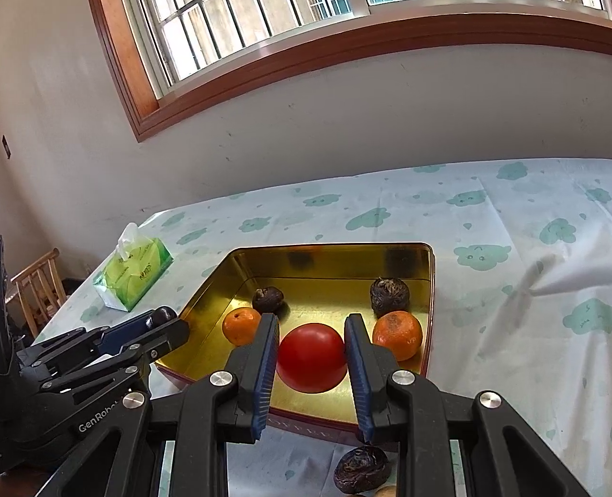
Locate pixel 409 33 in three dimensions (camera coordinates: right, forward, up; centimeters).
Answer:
(19.9, 43.5, 42.0)

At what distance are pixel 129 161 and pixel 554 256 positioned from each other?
3.901 feet

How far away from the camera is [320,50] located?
20.32 inches

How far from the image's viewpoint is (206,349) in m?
0.299

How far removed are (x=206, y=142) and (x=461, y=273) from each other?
2.407 ft

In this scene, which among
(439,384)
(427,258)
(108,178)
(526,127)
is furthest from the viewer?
(108,178)

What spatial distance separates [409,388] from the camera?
7.2 cm

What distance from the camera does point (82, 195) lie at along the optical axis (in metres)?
1.175

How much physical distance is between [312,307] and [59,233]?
2.256 metres

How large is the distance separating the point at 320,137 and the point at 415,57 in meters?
0.286

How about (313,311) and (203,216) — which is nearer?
(313,311)

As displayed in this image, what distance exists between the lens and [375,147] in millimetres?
618

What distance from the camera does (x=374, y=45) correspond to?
476 mm

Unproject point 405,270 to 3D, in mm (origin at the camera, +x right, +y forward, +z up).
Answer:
(100, 284, -23)

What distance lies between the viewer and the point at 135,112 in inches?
29.85

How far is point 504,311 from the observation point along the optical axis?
8.23 inches

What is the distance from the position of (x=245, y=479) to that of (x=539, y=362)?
0.246 m

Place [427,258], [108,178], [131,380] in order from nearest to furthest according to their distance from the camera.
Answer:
[131,380]
[427,258]
[108,178]

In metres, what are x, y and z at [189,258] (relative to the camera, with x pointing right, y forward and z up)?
(-0.205, 0.492, -0.017)

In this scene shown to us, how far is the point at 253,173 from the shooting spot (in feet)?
2.528

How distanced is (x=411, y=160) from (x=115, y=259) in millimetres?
625
